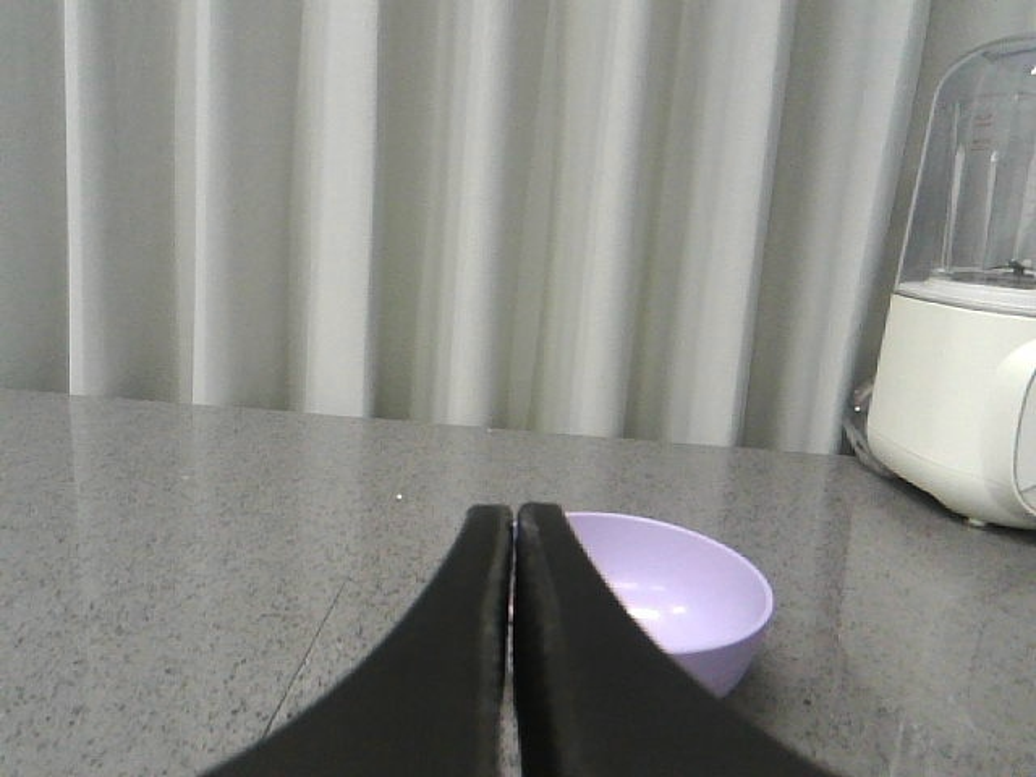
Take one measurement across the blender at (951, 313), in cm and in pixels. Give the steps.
Physical size ~ 35.8 cm
Opposite edges: (951, 68), (951, 507)
Size in the image = 507 - 68 = 439 px
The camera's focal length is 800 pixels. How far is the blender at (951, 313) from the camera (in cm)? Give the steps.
Depth = focal length * physical size / size in the image = 800 * 35.8 / 439 = 65.2 cm
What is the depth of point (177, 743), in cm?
32.0
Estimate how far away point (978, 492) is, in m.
0.600
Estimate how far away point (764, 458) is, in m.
0.761
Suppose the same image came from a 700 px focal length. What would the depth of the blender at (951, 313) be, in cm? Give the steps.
Depth = focal length * physical size / size in the image = 700 * 35.8 / 439 = 57.1 cm
